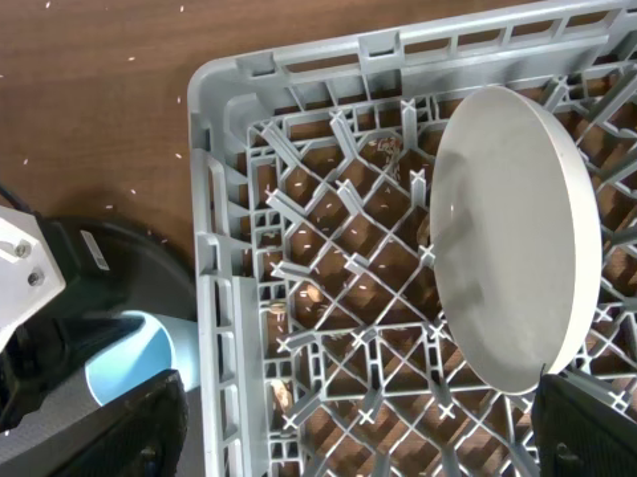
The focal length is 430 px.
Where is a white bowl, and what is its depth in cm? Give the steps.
Location: (514, 213)
Opposite edges: (515, 93), (515, 392)
Apparent size = 392 − 93 = 299 px
True size ≈ 17.1 cm
Distance = focal length × true size ÷ apparent size = 430 × 17.1 ÷ 299 = 24.6 cm
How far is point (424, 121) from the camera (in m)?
0.40
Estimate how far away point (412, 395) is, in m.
0.36
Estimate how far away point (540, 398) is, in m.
0.09
